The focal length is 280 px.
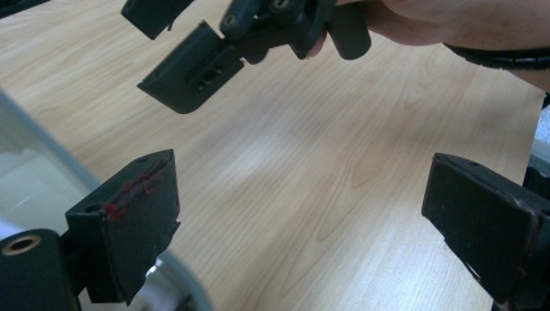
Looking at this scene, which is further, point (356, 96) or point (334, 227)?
point (356, 96)

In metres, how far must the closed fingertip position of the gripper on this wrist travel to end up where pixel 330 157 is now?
0.159

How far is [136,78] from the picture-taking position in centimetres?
31.1

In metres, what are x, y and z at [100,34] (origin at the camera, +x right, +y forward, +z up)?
(-0.220, 0.353, 0.153)

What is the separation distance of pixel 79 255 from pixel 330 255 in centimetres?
18.3

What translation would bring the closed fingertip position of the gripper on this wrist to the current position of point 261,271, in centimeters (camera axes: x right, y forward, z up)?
(-2.0, 9.1, -7.8)

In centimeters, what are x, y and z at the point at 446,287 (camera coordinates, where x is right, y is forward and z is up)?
(12.8, 20.5, -9.7)

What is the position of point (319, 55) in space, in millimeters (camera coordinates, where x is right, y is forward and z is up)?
(58, 354, 127)

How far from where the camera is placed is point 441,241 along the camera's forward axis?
225mm

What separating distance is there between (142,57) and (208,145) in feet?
0.519

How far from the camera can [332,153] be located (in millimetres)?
268

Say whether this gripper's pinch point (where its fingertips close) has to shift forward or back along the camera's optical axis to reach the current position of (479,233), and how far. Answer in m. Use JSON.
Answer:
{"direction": "back", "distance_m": 0.039}

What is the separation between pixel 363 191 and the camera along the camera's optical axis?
247 millimetres

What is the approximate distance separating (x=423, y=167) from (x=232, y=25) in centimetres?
23.5

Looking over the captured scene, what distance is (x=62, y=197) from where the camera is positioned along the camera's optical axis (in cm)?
22.3

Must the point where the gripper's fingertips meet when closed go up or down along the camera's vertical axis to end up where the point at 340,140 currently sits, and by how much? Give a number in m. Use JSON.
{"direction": "up", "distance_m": 0.021}

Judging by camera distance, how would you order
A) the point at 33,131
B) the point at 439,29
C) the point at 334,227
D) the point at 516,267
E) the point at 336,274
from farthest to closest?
the point at 33,131, the point at 334,227, the point at 336,274, the point at 439,29, the point at 516,267

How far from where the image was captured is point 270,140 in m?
0.272

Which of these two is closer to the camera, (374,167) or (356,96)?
(374,167)

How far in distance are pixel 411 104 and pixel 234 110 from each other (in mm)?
198

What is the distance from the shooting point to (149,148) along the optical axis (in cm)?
25.9

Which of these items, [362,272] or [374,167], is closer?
[362,272]

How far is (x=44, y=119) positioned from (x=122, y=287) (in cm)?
28.5

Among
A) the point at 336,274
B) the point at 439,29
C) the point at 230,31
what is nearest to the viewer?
the point at 230,31

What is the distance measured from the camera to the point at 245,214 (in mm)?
228

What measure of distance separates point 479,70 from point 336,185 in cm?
27.2

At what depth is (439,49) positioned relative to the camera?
1.239 ft
